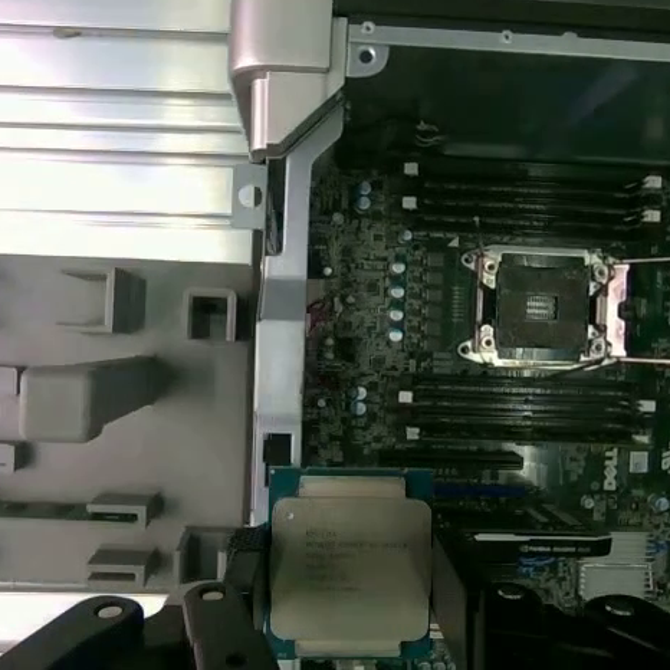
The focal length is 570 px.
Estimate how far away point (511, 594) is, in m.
0.110
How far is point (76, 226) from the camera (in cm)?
36.2
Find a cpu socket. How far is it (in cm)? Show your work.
Position in the image: (539, 314)
Edge pixels: (475, 304), (603, 310)
Span in pixels = √((603 - 475)² + (310 - 304)²) = 128 px
True span ≈ 8.1 cm
Depth = focal length · true span / span in pixels = 570 · 8.1 / 128 = 36.1 cm
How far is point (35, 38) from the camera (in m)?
0.361
